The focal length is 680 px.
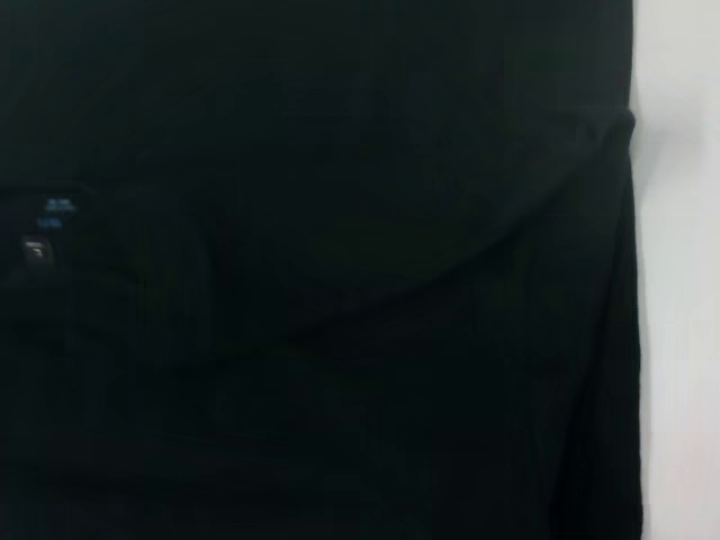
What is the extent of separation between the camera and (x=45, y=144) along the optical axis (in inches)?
14.97

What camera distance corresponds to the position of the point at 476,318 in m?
0.25

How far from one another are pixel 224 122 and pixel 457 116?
0.12m

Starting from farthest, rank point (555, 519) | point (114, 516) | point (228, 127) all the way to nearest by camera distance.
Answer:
point (228, 127) → point (114, 516) → point (555, 519)

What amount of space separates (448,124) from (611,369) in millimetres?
122

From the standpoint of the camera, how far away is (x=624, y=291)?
0.23 meters

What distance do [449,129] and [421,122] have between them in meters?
0.01

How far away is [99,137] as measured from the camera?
36.6cm

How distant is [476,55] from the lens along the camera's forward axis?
0.30 meters

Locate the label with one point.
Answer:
[51, 207]

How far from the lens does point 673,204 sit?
0.24 m

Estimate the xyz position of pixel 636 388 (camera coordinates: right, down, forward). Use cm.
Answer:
(8.6, 3.7, 21.9)

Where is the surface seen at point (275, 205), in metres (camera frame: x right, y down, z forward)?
(-0.041, -0.030, 0.304)

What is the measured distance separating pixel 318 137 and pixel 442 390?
13.3 centimetres

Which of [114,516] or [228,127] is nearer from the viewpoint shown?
[114,516]

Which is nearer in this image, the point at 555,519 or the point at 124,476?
the point at 555,519

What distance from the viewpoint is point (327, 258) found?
0.28 metres

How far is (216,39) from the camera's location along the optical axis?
1.190 ft

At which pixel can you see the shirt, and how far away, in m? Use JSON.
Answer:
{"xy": [339, 282], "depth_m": 0.276}
